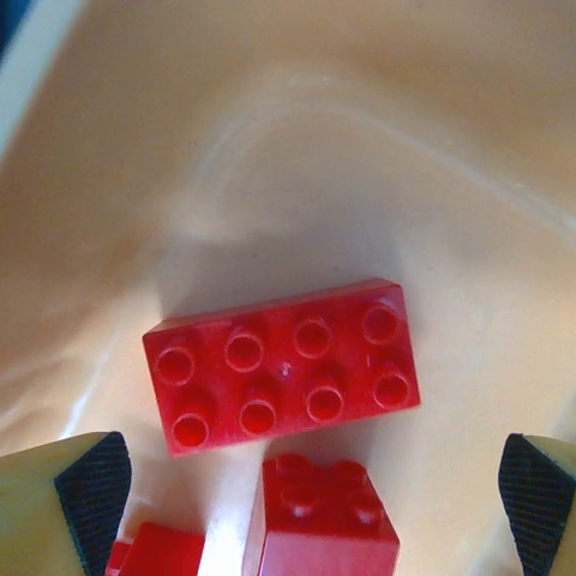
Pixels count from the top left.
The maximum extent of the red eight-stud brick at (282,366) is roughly 6.1 cm.
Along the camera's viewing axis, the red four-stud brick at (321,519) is 10.7 cm out.
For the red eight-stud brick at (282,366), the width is 3.2 cm.
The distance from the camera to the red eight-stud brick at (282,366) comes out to 11.0 cm.
